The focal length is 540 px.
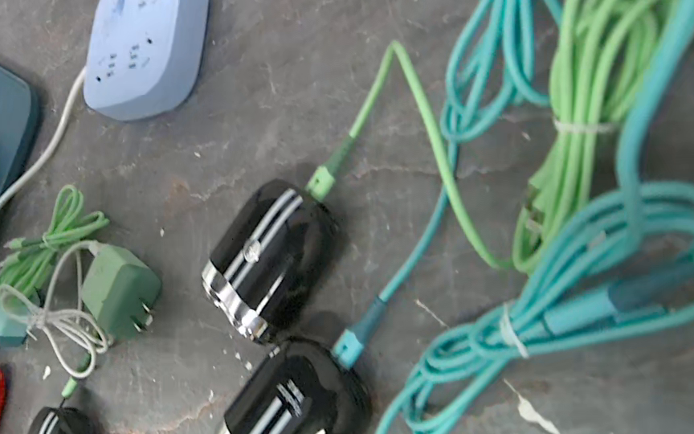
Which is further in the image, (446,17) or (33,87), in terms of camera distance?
(33,87)

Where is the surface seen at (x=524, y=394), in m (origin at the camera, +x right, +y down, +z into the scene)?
(0.063, 0.062, 0.219)

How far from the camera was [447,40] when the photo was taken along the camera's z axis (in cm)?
26.9

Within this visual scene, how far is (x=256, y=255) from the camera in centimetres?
25.3

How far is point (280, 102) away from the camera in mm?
311

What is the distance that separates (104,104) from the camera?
1.155 ft

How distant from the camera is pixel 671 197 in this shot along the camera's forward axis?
17.0 centimetres

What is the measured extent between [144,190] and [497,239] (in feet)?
0.761

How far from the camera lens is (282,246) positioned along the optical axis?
249 mm

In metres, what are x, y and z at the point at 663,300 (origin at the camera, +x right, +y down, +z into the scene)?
(0.100, 0.026, 0.207)

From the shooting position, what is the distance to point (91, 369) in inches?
13.02

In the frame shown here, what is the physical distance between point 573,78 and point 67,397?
33.3cm

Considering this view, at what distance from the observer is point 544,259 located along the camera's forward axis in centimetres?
18.7

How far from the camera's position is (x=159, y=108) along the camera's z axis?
0.350 metres

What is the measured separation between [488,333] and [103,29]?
0.327 m

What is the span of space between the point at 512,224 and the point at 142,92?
0.760 ft

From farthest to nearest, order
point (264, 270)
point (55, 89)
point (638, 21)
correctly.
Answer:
1. point (55, 89)
2. point (264, 270)
3. point (638, 21)

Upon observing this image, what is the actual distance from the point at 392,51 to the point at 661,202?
0.143m

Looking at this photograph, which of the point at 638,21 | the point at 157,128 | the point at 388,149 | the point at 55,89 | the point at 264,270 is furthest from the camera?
the point at 55,89

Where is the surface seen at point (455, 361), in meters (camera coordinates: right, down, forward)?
(0.036, 0.049, 0.207)

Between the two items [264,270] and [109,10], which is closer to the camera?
[264,270]

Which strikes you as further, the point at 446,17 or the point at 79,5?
the point at 79,5

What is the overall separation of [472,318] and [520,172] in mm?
58
